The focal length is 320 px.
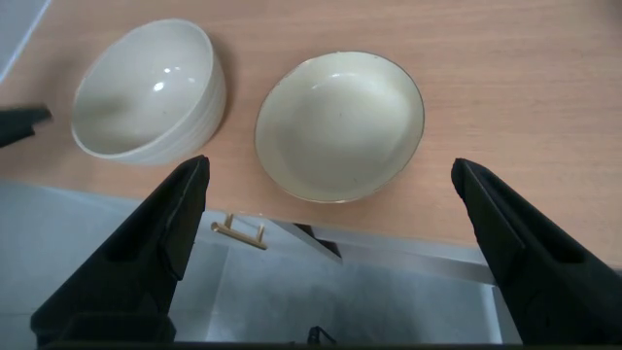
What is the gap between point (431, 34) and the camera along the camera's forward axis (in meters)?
0.32

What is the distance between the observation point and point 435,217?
239 millimetres

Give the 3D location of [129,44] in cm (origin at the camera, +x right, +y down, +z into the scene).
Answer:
(-19.8, -14.5, 34.7)

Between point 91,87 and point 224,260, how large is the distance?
84.1cm

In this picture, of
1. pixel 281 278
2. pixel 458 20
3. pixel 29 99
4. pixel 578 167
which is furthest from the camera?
pixel 281 278

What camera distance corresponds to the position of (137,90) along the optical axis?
36.3cm

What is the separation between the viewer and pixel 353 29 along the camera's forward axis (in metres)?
0.35

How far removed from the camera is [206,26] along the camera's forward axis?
0.42 m

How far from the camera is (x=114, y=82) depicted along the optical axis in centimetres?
35.1

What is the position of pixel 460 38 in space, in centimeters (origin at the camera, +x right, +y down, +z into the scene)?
(14.7, -13.3, 30.6)

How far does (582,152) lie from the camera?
0.753 feet

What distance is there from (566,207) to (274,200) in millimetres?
220

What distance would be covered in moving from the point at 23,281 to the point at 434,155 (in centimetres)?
66.4

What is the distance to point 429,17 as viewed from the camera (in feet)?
1.08

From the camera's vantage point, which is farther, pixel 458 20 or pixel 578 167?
pixel 458 20

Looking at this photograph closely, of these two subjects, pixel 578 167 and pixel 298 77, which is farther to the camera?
pixel 298 77

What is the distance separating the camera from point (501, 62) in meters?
0.28

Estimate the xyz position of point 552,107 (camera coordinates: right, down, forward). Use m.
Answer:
(0.195, -0.054, 0.251)

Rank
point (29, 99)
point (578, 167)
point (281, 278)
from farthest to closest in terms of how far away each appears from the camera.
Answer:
point (281, 278) → point (29, 99) → point (578, 167)

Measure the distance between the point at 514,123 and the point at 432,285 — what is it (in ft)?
2.36

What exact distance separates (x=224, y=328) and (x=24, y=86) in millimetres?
856

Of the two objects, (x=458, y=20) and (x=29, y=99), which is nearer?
(x=458, y=20)

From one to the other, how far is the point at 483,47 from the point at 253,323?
990 mm
